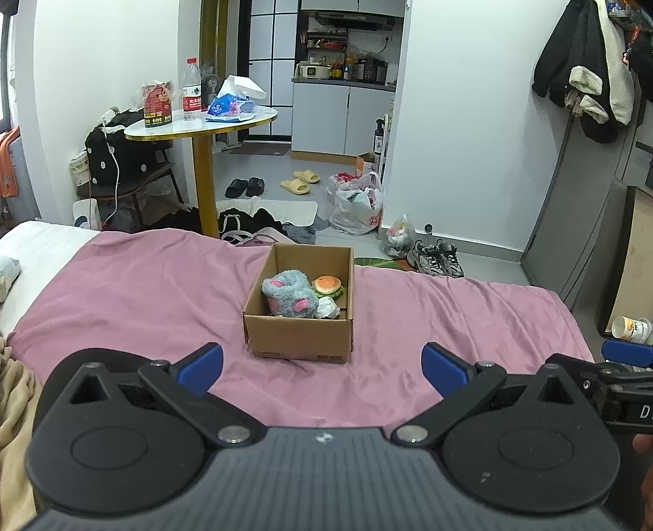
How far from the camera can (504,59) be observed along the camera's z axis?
37.01 inches

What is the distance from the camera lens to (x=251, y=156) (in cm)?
265.3

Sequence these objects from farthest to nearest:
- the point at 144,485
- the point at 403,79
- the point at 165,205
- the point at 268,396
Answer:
the point at 165,205 > the point at 403,79 > the point at 268,396 > the point at 144,485

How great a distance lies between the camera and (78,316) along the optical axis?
1.521 ft

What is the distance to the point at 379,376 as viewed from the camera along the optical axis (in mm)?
444

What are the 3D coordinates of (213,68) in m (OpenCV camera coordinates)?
(-1.106, -2.090, 2.435)

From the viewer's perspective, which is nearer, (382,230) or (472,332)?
(472,332)

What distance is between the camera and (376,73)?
2.228m

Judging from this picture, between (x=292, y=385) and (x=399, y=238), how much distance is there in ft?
3.762

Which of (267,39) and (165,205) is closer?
(165,205)

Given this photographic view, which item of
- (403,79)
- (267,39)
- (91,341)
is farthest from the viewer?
(267,39)

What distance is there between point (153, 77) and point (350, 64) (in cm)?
178.2

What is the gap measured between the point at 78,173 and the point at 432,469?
65.97 inches

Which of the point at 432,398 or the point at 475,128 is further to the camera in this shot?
the point at 475,128

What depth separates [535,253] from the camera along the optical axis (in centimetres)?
141.1

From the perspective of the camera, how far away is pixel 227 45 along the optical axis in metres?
2.345

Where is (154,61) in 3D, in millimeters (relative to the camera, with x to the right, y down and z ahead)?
(-877, -1112, 1114)

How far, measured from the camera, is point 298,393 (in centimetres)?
41.3

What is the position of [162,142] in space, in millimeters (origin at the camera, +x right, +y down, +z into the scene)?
(-806, -663, 1282)

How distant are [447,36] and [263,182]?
153.7 cm

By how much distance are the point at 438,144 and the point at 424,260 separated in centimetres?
56.4

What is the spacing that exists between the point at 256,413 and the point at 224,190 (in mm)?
1913

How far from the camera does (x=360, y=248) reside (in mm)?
1542
